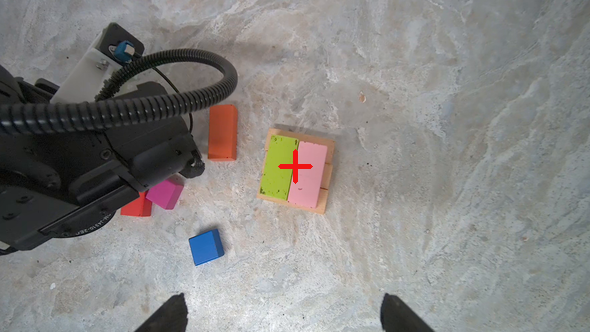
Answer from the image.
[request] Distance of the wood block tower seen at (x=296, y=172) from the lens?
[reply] It's about 22.6 cm away.
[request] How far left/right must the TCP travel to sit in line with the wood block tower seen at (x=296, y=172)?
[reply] About 1.6 cm right, I think.
